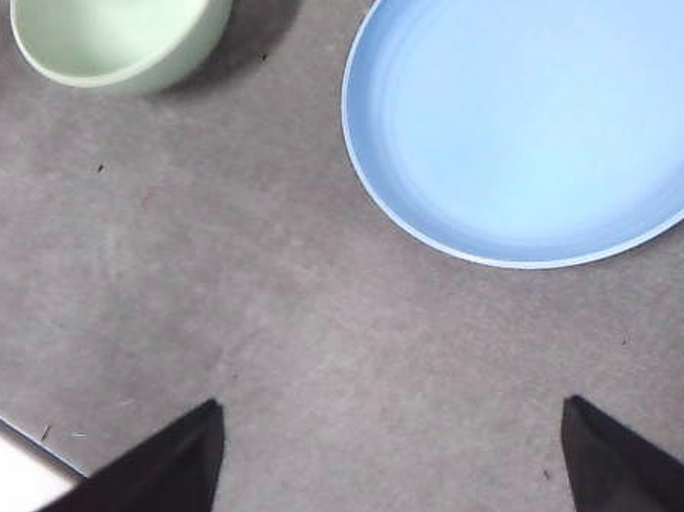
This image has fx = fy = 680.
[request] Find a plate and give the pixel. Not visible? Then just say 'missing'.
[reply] x=558, y=75
